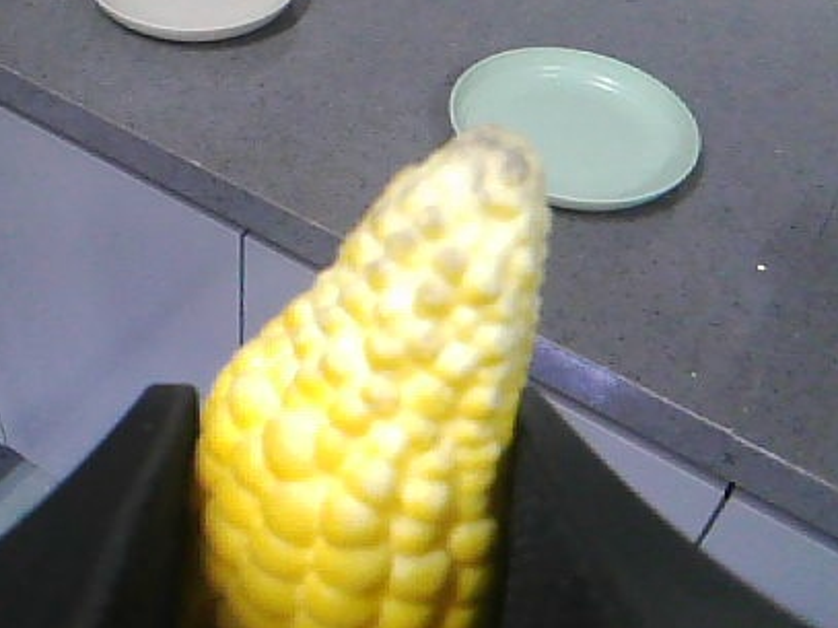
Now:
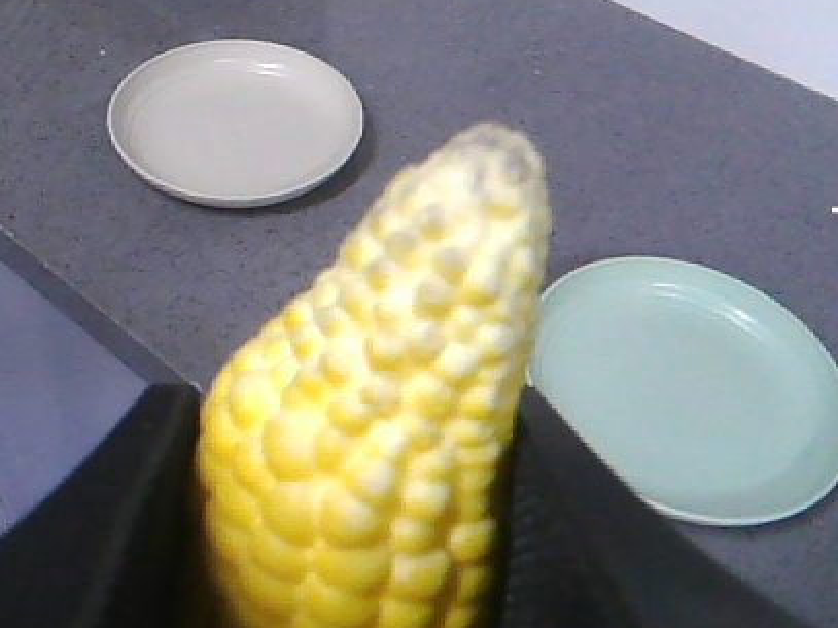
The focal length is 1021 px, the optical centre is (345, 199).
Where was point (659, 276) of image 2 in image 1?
[548, 61]
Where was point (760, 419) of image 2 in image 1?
[632, 148]
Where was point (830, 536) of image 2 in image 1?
[688, 217]
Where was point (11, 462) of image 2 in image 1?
[3, 330]
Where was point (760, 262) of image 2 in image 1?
[625, 52]
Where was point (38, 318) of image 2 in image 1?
[40, 155]
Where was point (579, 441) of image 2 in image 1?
on the gripper
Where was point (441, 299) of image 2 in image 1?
moved
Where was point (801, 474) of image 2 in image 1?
[664, 177]
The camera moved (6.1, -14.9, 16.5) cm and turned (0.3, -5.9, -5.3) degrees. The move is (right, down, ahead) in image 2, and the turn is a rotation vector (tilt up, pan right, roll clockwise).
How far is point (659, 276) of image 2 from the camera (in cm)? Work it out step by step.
Same point in image 1: (548, 61)
Lens distortion: small
Without the rotation = (548, 61) rotated by (-0.3, 5.9, 5.3) degrees = (672, 88)
Disparity in y = 88 - 276 = -188 px
Pixels from centre = 88 - 199 = -111 px
Depth = (focal length · move down - pixels from centre · move ahead) / disparity = (1021 · (-14.9) - (-111) · 16.5) / (-188) = (-15212.9 - (-1831.5)) / (-188) = -13381.4 / (-188) = 71.2 cm
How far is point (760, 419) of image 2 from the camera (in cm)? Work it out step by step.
Same point in image 1: (632, 148)
Lens distortion: small
Without the rotation = (632, 148) rotated by (-0.3, 5.9, 5.3) degrees = (752, 184)
Disparity in y = 184 - 419 = -235 px
Pixels from centre = 184 - 199 = -15 px
Depth = (focal length · move down - pixels from centre · move ahead) / disparity = (1021 · (-14.9) - (-15) · 16.5) / (-235) = (-15212.9 - (-247.5)) / (-235) = -14965.4 / (-235) = 63.7 cm
